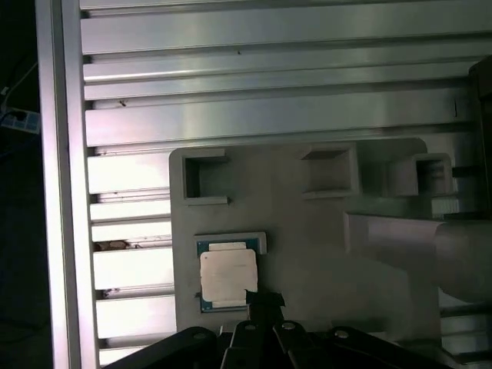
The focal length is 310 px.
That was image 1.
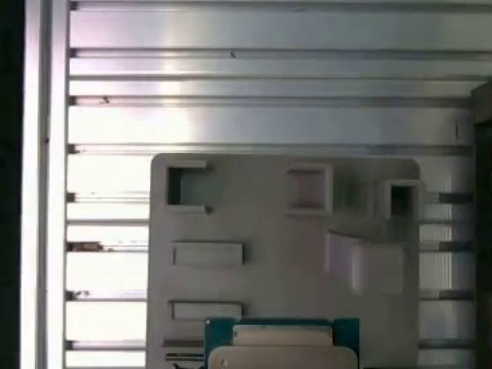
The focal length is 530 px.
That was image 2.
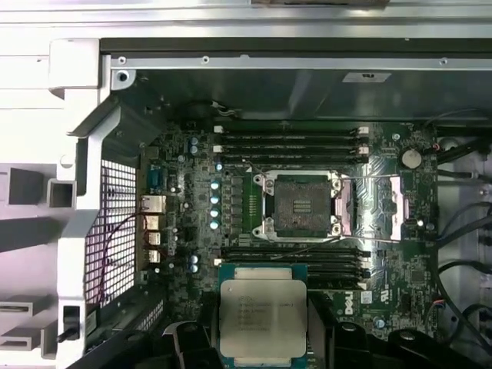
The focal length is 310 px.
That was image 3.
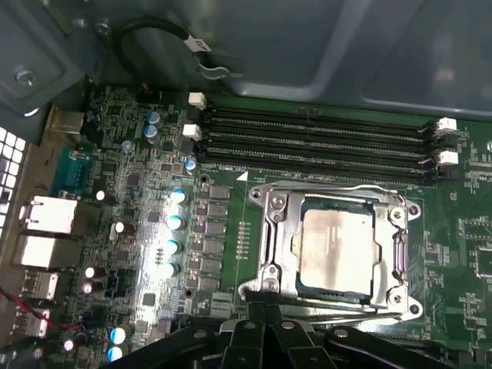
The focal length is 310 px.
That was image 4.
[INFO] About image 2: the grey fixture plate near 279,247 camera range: 16.8 in
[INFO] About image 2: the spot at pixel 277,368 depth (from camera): 5.9 in
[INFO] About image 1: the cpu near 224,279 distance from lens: 9.2 in
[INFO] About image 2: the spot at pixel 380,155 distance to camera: 17.3 in
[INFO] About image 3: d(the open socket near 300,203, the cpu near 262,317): 7.2 in
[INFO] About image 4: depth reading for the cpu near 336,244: 6.8 in
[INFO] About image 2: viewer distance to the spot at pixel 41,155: 17.2 in
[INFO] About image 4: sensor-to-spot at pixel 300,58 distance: 6.4 in
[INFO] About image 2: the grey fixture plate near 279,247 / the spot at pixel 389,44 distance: 7.5 in
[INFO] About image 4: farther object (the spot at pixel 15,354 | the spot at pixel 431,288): the spot at pixel 431,288
